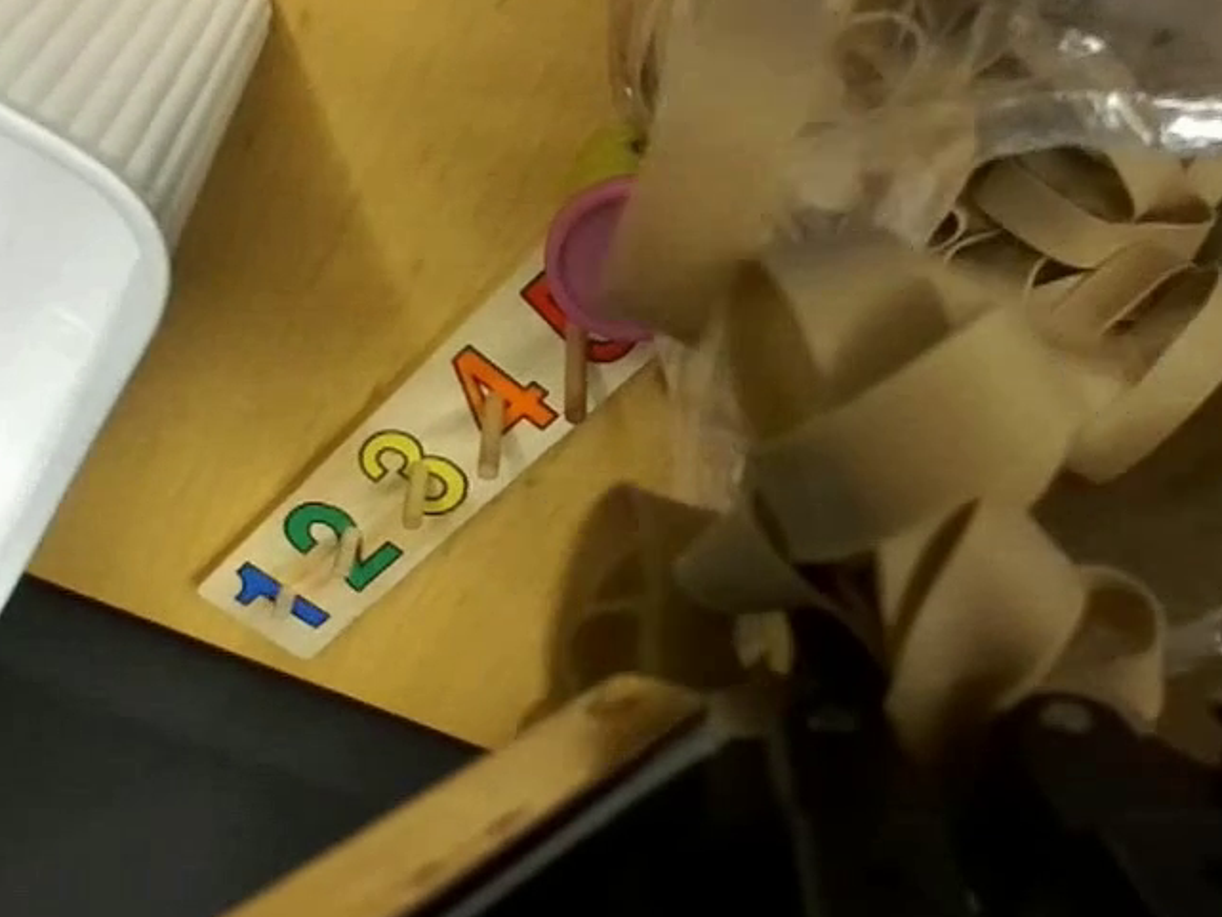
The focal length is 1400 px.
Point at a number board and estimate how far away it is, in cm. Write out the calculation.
Pixel: (328, 544)
Endpoints: (366, 421), (464, 523)
Size in the image = sqrt((464 - 366)**2 + (523 - 421)**2) = 141 px
Actual size ~ 5.2 cm
Depth = focal length * actual size / size in the image = 1400 * 5.2 / 141 = 51.6 cm
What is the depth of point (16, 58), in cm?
28.8
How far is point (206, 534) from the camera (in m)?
0.530
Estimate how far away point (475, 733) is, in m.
0.587
